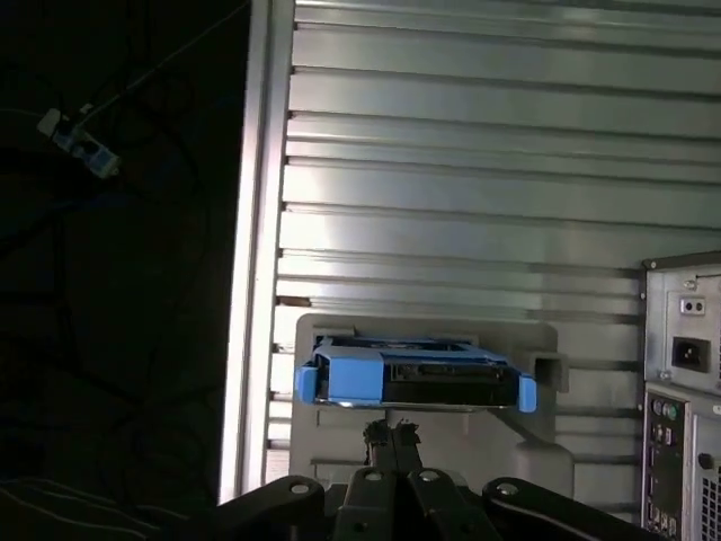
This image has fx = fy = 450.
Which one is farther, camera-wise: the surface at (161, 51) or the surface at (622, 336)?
the surface at (161, 51)
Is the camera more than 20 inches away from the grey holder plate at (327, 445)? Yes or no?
no
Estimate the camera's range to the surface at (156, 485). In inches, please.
46.0 inches
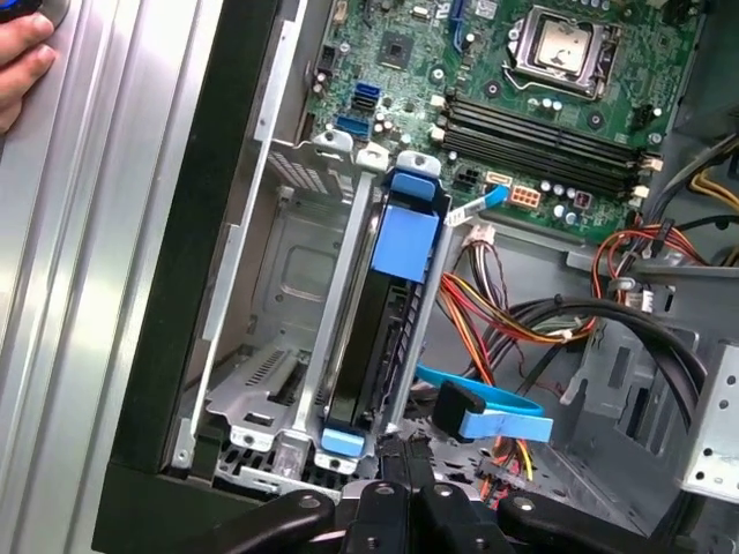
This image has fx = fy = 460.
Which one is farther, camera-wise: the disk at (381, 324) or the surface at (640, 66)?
the surface at (640, 66)
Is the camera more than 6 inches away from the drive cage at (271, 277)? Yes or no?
yes
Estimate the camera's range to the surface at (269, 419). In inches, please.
7.9 inches
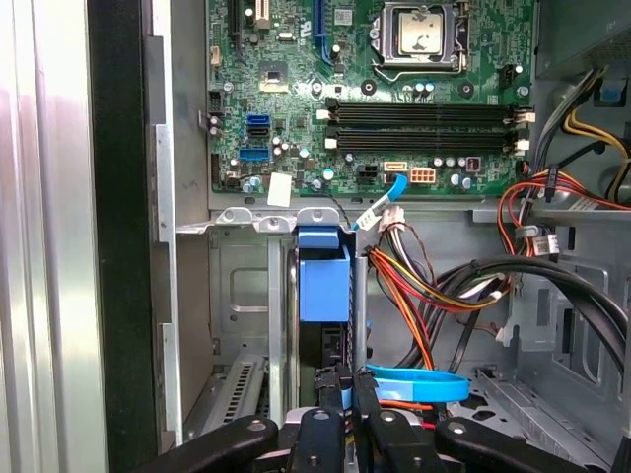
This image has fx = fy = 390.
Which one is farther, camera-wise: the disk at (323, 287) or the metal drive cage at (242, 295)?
the metal drive cage
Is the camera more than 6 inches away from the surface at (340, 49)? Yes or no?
yes
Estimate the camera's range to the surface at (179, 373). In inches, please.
6.2 inches
